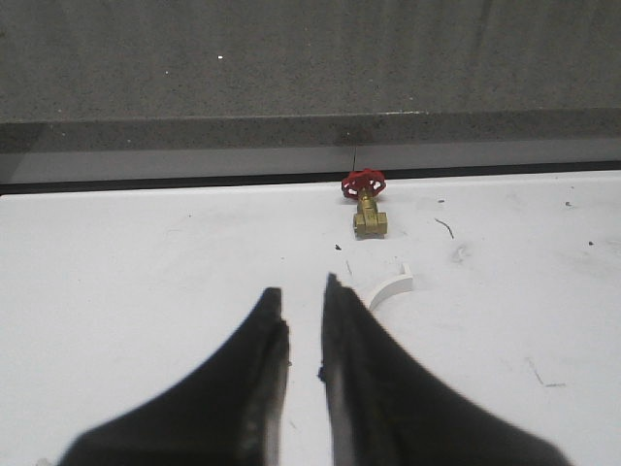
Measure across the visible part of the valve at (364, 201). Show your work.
Actual size ≈ 7.1 cm
Endpoints: (362, 171), (367, 234)
Size in the image = √((367 - 362)² + (234 - 171)²) = 63 px
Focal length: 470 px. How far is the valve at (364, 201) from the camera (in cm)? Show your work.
Distance from the camera = focal length × actual size / size in the image = 470 × 7.1 / 63 = 53.0 cm
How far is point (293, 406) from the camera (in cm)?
37.7
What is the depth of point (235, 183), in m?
0.588
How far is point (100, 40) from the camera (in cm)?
67.8
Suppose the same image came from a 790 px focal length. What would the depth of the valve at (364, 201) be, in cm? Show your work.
Distance from the camera = focal length × actual size / size in the image = 790 × 7.1 / 63 = 89.0 cm
